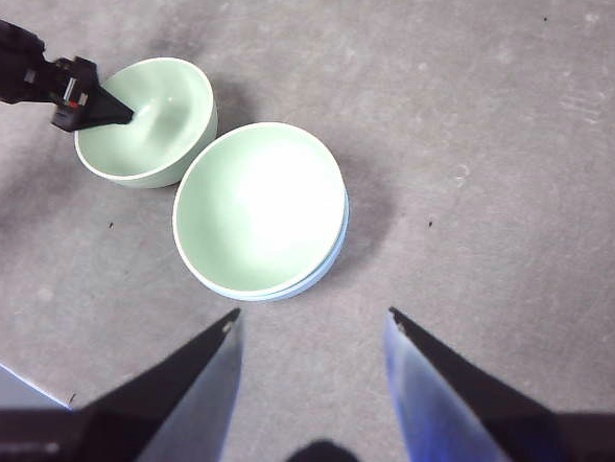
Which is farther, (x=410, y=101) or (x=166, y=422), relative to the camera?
(x=410, y=101)

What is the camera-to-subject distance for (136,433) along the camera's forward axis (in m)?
0.067

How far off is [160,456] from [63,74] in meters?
0.398

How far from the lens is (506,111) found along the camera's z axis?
414 mm

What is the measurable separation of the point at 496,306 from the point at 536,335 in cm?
3.2

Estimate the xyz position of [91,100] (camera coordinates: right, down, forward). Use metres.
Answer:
(-0.189, -0.114, 0.417)

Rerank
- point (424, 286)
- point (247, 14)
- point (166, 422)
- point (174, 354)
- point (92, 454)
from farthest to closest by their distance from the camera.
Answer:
point (247, 14) → point (424, 286) → point (174, 354) → point (166, 422) → point (92, 454)

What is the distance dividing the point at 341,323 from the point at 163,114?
0.289 metres

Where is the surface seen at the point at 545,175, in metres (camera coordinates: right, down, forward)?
(0.194, -0.046, 0.382)

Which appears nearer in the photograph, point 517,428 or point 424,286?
point 517,428

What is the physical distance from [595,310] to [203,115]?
1.232 ft

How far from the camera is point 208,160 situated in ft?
1.243

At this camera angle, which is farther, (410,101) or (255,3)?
(255,3)

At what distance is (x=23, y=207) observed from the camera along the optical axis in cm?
49.2

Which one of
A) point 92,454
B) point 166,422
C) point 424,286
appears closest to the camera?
point 92,454

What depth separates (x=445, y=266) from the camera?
0.371 metres

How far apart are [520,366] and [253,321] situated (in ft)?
0.666

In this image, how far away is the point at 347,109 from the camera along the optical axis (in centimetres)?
45.6

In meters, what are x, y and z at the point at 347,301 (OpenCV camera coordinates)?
(0.032, 0.057, 0.377)

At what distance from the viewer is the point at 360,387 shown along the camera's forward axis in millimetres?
347

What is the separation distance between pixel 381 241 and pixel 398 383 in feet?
0.920

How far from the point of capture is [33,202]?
492mm

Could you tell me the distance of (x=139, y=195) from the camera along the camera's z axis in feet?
1.529
